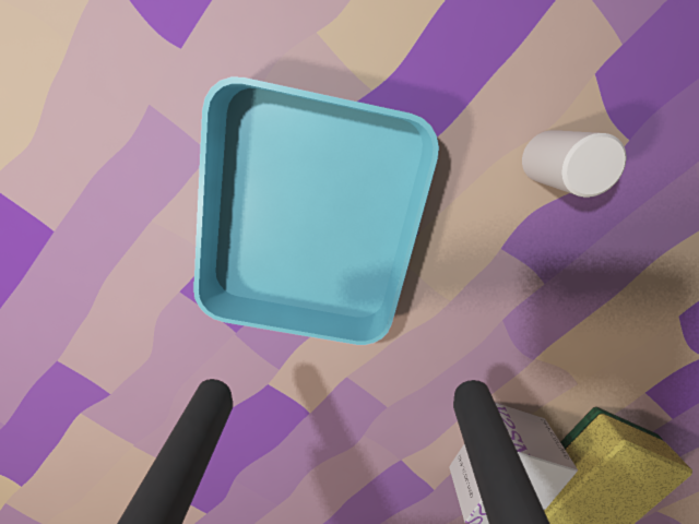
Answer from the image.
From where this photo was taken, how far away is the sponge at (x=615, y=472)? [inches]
9.7 inches
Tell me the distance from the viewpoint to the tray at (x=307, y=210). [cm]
21.2 centimeters
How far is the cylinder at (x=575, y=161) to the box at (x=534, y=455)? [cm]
17.8 centimeters
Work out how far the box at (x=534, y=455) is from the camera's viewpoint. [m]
0.228 meters
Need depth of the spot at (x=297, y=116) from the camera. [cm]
19.4 centimeters
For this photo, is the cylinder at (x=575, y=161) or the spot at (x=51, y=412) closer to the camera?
The cylinder at (x=575, y=161)
